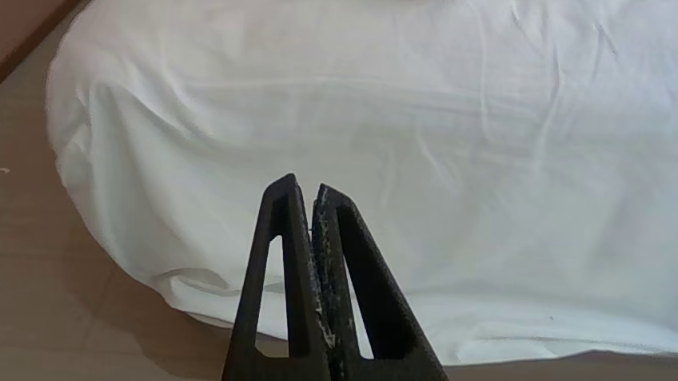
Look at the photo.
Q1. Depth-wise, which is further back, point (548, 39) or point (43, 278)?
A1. point (43, 278)

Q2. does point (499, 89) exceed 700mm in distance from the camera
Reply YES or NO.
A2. NO.

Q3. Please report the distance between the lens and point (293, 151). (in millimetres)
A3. 412

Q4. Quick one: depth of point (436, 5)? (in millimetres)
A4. 432

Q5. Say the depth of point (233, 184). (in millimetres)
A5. 422

